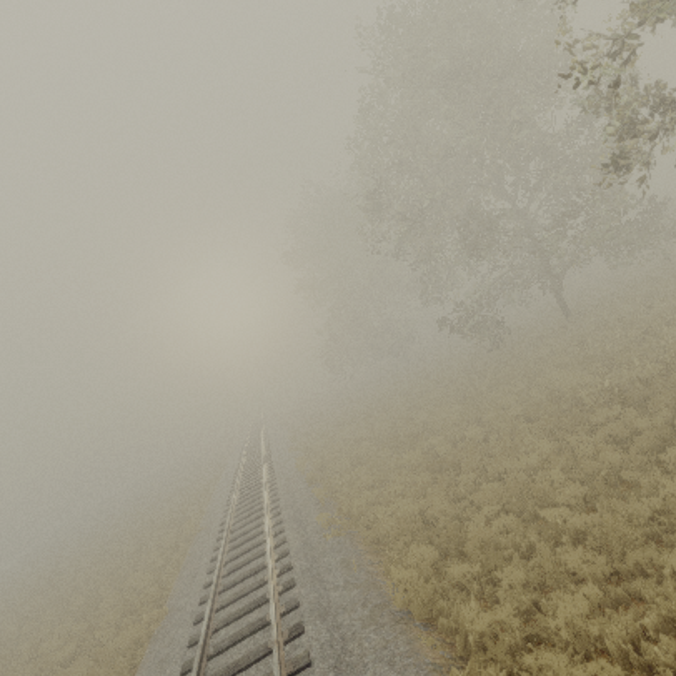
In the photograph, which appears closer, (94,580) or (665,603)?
(665,603)

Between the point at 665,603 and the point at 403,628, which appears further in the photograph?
the point at 403,628

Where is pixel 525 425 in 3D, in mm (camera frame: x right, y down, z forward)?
(4993, 2356, 14659)

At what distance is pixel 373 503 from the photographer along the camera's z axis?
15663 mm

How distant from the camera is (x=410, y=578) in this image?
9.05m

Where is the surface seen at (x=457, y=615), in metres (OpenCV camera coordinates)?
(1.78, 4.21, 8.24)

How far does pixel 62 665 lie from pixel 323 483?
9.30 m

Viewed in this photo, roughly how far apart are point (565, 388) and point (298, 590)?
32.5 ft

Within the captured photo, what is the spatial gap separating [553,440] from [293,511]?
27.7ft

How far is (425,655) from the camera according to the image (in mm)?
7477

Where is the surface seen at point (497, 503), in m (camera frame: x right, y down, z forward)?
(3.29, 3.47, 11.39)

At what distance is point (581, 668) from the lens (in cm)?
612

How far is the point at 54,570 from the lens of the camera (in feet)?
106

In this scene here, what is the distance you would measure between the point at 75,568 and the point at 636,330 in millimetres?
29079

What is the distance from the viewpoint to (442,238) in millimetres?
28141

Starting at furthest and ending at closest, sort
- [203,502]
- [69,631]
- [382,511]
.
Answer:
[203,502]
[69,631]
[382,511]

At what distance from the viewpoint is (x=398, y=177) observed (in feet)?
101

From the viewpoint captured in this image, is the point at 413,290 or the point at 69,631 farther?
the point at 413,290

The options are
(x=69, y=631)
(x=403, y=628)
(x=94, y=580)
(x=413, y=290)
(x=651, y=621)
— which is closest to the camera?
(x=651, y=621)

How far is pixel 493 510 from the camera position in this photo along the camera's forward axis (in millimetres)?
11347

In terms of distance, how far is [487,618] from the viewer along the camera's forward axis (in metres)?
7.46
